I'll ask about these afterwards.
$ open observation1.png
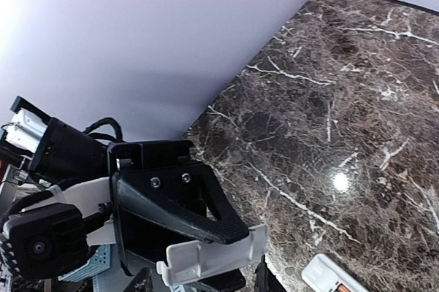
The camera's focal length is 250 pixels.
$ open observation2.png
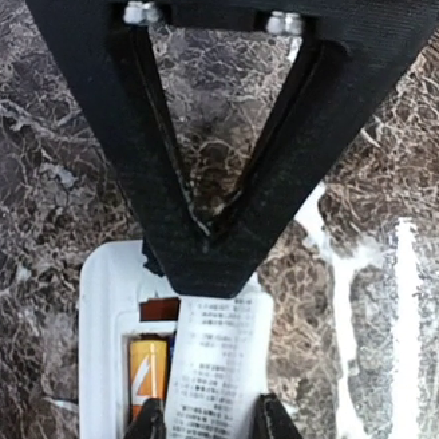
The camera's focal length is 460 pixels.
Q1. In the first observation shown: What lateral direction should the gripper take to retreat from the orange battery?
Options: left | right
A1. left

